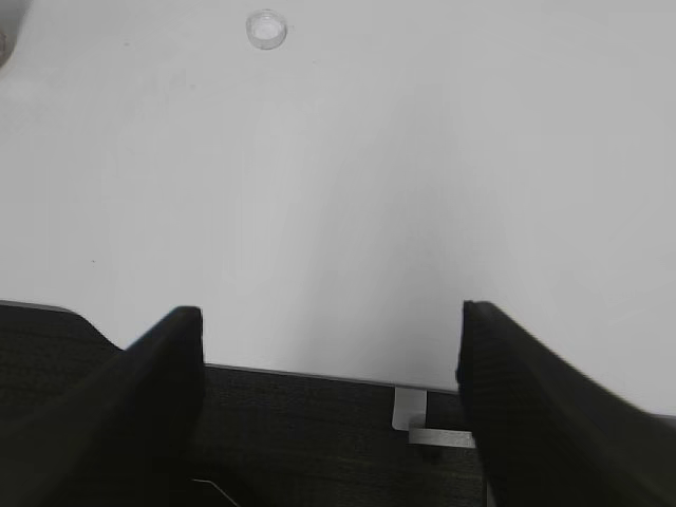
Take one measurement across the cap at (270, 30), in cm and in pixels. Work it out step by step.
True size ≈ 3.1 cm
Edge pixels: (246, 30), (286, 30)
Size in pixels = 286 − 246 = 40 px
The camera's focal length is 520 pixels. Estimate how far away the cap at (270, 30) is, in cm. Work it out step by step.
Depth = focal length × true size / size in pixels = 520 × 3.1 / 40 = 40.3 cm
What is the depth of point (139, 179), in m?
0.36
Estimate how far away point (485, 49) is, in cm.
40.8
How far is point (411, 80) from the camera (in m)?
0.40
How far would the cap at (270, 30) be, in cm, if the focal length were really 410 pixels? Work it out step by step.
Depth = focal length × true size / size in pixels = 410 × 3.1 / 40 = 31.8 cm
